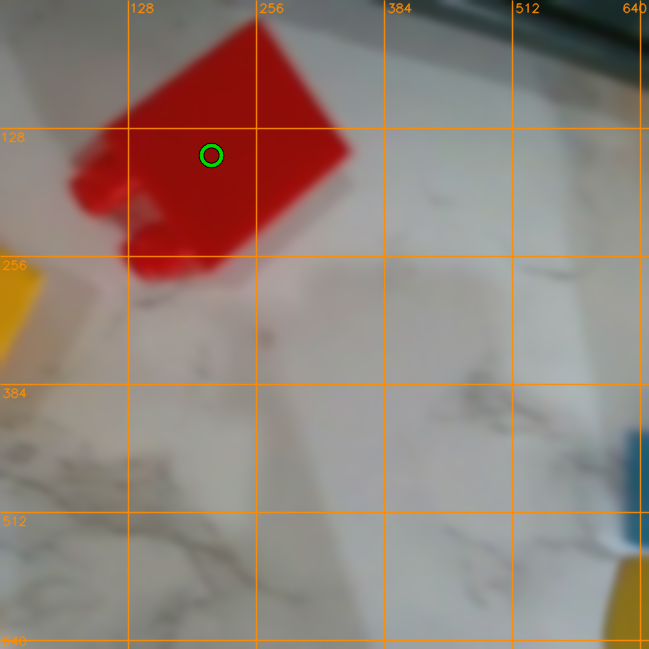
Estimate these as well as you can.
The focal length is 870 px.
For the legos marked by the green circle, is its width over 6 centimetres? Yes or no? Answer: no
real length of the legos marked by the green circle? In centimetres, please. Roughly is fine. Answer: ~4 centimetres
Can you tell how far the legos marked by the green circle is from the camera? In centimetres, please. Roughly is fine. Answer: ~16 centimetres
